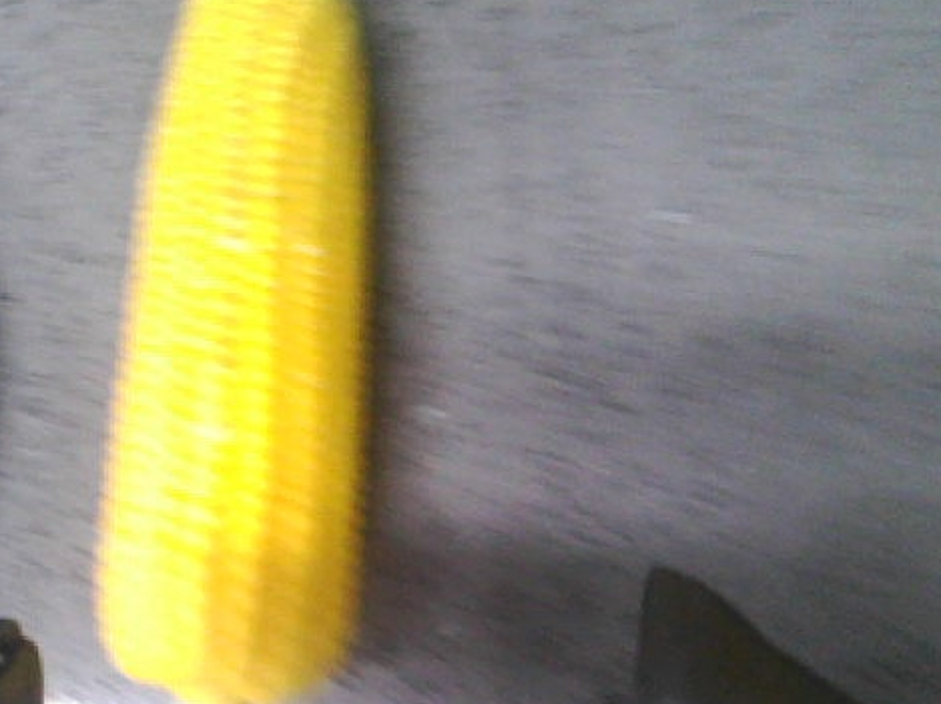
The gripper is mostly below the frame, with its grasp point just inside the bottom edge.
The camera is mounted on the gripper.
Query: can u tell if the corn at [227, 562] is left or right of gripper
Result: left
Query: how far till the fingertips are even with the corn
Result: 6.1 cm
